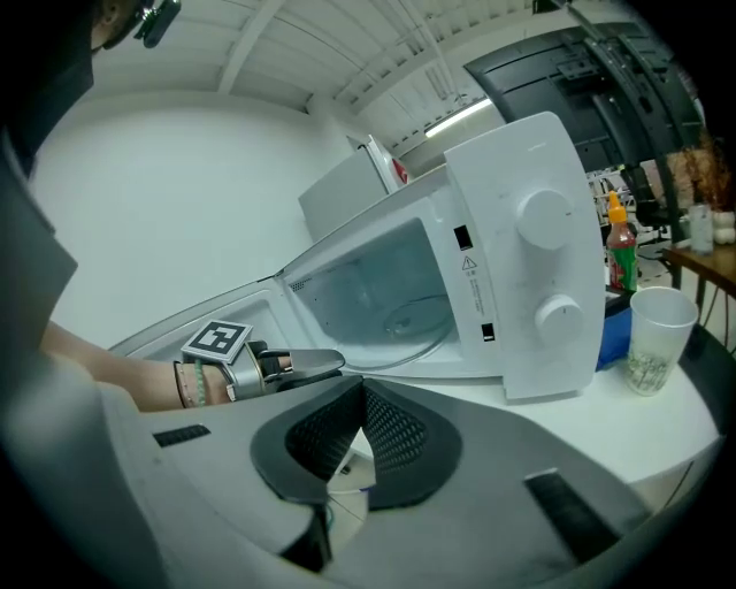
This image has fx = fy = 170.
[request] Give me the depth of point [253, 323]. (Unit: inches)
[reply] 11.4 in
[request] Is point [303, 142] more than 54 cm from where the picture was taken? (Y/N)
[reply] Y
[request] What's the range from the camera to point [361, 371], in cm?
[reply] 29.8 cm
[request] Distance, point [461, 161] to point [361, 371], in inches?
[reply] 12.6 in
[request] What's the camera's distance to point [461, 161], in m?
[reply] 0.102 m
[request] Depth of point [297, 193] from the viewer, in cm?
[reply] 108.1 cm
